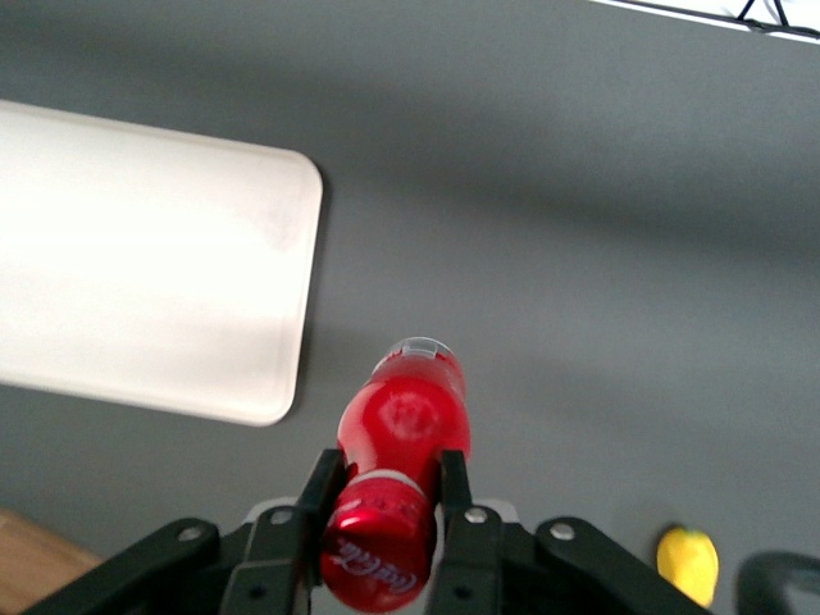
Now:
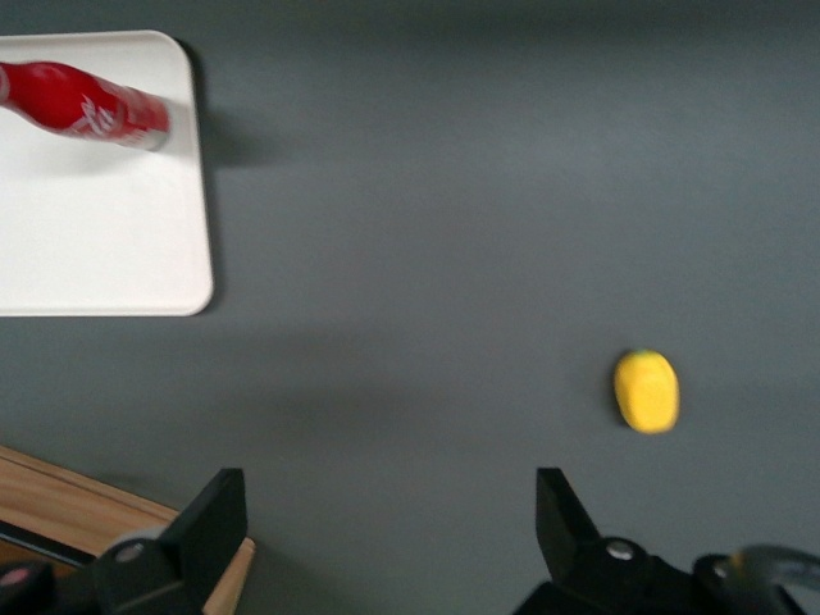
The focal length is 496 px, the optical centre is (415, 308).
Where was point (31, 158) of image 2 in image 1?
[134, 243]
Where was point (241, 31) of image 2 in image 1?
[380, 170]
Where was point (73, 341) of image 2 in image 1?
[131, 428]
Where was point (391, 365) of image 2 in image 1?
hidden
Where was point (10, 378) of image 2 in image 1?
[51, 454]
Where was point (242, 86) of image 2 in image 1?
[369, 220]
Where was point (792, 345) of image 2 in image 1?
[815, 540]
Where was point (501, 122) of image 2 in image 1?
[604, 302]
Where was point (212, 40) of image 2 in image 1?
[349, 171]
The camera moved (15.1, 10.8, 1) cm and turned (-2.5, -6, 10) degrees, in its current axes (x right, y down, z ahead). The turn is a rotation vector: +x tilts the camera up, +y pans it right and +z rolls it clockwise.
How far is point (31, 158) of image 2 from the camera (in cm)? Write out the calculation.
Same point in image 1: (134, 243)
Lens distortion: small
Without the rotation = (134, 243) rotated by (2.5, 6, -10) degrees = (189, 268)
Parallax in x = 189 - 31 = 158 px
Pixels from centre = 189 - 415 = -226 px
Depth = (focal length × move right - pixels from centre × move ahead) / parallax = (496 × 15.1 - (-226) × 1) / 158 = (7489.6 - (-226)) / 158 = 7715.6 / 158 = 48.8 cm
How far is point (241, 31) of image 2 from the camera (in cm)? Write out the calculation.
Same point in image 1: (380, 170)
Lens distortion: small
Without the rotation = (380, 170) rotated by (2.5, 6, -10) degrees = (406, 151)
Parallax in x = 406 - 241 = 165 px
Pixels from centre = 406 - 415 = -9 px
Depth = (focal length × move right - pixels from centre × move ahead) / parallax = (496 × 15.1 - (-9) × 1) / 165 = (7489.6 - (-9)) / 165 = 7498.6 / 165 = 45.4 cm
